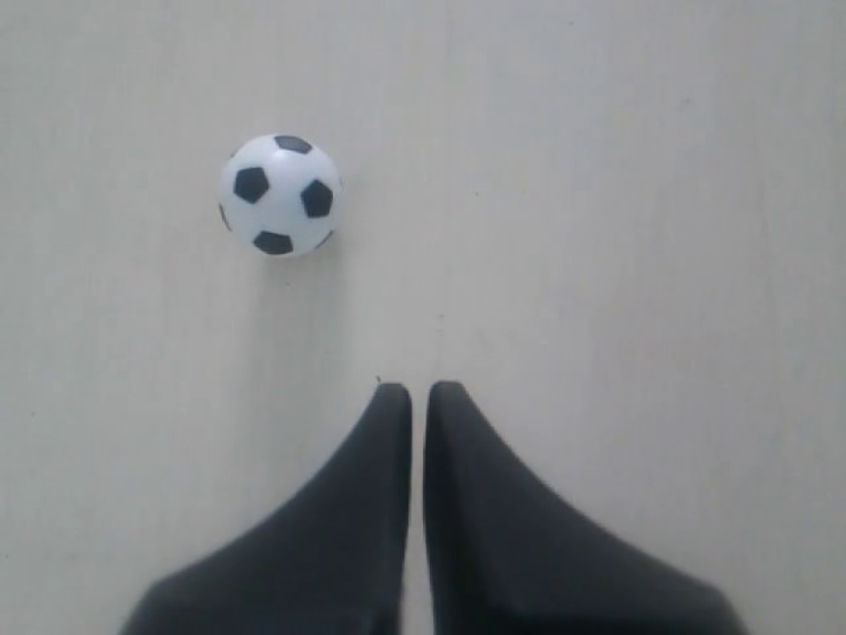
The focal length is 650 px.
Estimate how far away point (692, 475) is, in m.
0.171
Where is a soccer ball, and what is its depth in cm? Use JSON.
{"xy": [278, 195], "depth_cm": 16.9}
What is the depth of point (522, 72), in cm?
18.7
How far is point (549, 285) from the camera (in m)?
0.183
